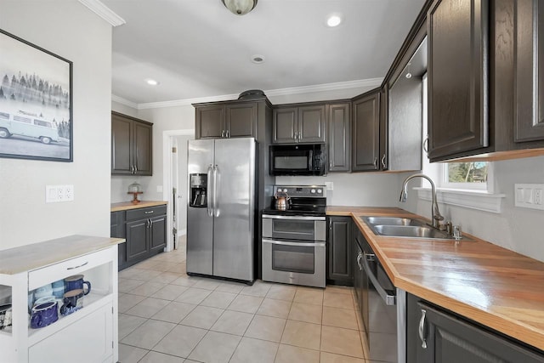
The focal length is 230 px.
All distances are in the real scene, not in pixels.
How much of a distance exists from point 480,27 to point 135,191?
4.29 metres

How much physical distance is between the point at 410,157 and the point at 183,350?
2.67 m

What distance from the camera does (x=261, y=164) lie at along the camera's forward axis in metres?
2.97

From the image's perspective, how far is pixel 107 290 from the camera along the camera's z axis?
5.05 feet

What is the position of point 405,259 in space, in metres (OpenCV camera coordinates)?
(0.63, 0.37, 1.08)

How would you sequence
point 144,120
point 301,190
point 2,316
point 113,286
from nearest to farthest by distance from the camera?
point 2,316 < point 113,286 < point 301,190 < point 144,120

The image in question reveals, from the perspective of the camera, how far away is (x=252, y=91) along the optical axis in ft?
10.3

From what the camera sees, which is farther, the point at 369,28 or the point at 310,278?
the point at 310,278

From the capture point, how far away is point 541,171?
3.40ft

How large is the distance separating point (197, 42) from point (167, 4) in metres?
0.49

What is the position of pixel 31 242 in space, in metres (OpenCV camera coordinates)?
(-1.48, 0.38, 1.41)

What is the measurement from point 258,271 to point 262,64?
8.31 ft

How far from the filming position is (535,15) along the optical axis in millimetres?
714

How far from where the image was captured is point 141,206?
3441mm

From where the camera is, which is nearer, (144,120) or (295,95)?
(295,95)

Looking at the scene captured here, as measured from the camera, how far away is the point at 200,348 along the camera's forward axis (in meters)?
1.72

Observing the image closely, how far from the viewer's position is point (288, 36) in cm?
218

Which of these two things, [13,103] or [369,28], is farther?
[369,28]

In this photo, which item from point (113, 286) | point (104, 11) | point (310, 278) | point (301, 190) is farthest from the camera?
point (301, 190)

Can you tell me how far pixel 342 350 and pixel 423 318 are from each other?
1158 mm

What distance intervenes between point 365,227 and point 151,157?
12.4 ft

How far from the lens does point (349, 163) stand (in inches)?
120

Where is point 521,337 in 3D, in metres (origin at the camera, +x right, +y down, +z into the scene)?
(0.63, 0.40, 0.58)
